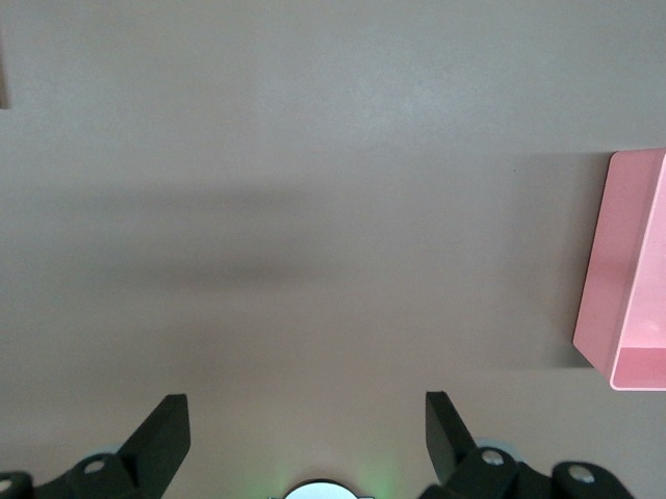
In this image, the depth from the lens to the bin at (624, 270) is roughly 51.8 cm.
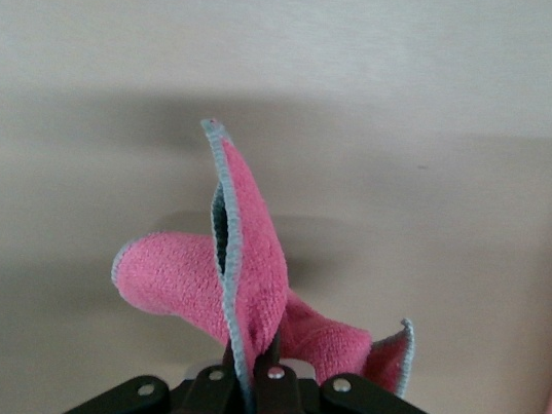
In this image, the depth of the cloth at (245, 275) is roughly 13.3 cm.
